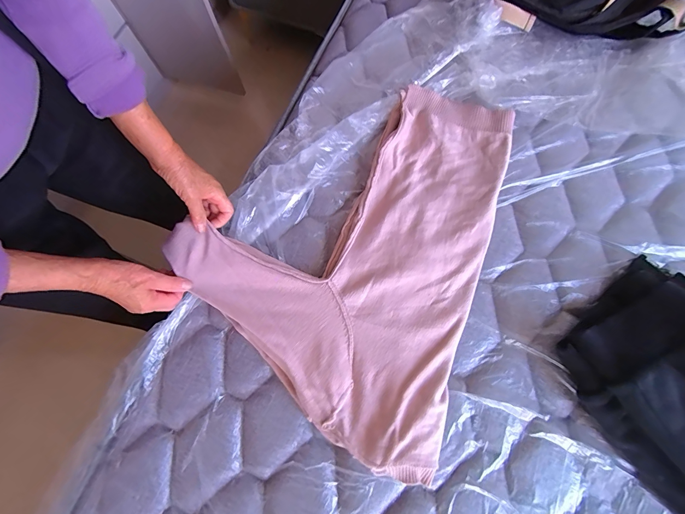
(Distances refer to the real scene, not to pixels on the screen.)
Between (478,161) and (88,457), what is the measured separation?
0.732 m

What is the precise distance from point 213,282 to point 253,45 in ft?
4.609

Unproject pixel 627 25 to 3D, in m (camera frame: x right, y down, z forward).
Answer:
(0.537, -0.435, 0.595)

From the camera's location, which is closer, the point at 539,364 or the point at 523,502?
the point at 523,502

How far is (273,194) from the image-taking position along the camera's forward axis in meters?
0.517

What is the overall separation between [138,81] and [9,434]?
49.65 inches

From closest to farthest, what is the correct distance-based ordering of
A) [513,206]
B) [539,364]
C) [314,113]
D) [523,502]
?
[523,502]
[539,364]
[513,206]
[314,113]

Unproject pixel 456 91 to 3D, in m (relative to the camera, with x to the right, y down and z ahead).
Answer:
(0.213, -0.309, 0.589)

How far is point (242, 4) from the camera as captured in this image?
1.208m

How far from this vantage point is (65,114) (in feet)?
1.286

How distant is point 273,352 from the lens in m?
0.424

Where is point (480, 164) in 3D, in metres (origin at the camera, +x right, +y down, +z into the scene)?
(0.233, -0.156, 0.534)

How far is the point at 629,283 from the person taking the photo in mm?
467

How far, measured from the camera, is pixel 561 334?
458mm

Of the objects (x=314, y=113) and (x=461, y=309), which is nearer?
(x=461, y=309)

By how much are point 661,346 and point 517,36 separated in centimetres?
58.6

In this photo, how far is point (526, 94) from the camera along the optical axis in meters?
0.559

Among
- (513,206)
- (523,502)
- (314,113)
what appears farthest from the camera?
(314,113)

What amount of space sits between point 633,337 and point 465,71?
502 mm

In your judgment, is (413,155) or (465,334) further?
(413,155)

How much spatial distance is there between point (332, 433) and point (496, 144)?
52.3 centimetres

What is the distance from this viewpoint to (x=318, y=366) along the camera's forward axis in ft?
1.377

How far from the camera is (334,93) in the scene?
1.993 ft
